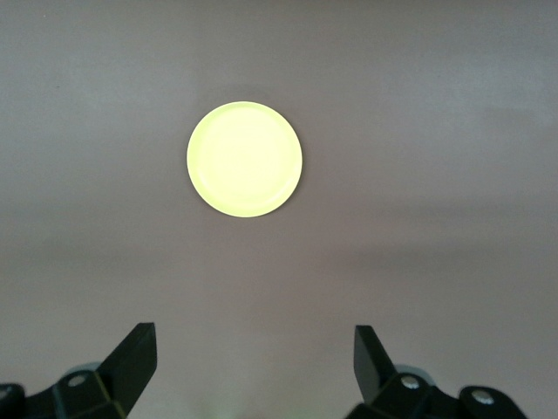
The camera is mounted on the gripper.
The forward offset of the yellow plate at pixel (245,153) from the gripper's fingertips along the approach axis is 404 mm.
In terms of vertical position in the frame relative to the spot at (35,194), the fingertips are further down.
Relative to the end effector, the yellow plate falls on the left.
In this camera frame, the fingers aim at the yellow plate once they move up.
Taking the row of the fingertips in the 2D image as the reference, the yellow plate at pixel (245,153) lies above it.
